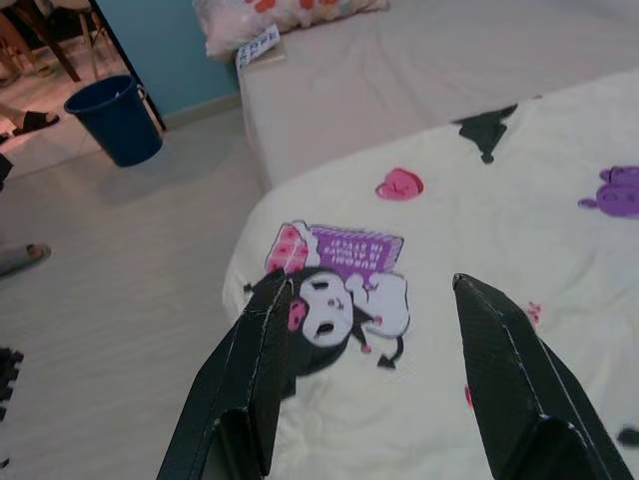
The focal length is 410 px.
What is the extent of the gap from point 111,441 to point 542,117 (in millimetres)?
1087

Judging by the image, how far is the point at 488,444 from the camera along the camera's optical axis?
0.277 feet

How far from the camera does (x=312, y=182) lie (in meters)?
0.65

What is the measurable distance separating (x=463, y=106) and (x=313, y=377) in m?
0.63

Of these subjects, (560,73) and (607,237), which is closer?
(607,237)

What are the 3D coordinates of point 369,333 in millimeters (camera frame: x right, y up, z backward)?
(50, -105, -452)

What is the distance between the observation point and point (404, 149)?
65.9 cm

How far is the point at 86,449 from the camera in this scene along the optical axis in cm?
90.9

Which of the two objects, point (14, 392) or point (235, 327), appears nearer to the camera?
point (235, 327)

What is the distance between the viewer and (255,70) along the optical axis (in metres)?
1.12

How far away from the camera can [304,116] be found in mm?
910

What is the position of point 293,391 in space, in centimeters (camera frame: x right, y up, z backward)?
(-3.6, -17.3, -45.9)

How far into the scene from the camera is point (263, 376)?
0.08 metres

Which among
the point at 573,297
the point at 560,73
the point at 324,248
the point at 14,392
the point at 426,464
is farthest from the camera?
the point at 14,392

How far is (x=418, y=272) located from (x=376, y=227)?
9.3cm

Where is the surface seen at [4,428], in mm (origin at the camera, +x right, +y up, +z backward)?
(-782, -463, -986)

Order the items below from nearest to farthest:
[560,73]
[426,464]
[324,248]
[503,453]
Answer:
[503,453] → [426,464] → [324,248] → [560,73]

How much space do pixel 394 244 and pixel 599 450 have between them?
468 millimetres

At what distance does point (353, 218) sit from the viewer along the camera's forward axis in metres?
0.57

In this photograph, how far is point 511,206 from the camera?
0.54 m

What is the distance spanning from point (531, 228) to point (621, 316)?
14.4cm

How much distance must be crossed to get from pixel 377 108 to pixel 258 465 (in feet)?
2.85

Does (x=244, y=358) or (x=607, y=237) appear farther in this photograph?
(x=607, y=237)
